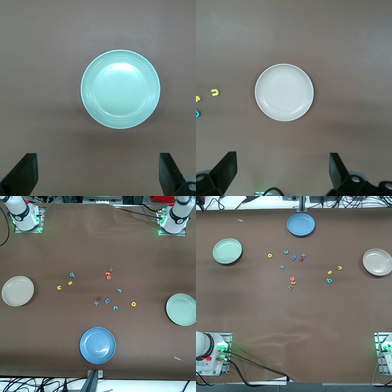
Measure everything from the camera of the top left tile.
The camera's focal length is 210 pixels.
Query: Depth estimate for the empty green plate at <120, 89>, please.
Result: 53.4 centimeters
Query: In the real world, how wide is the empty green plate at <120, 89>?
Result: 19.9 centimeters
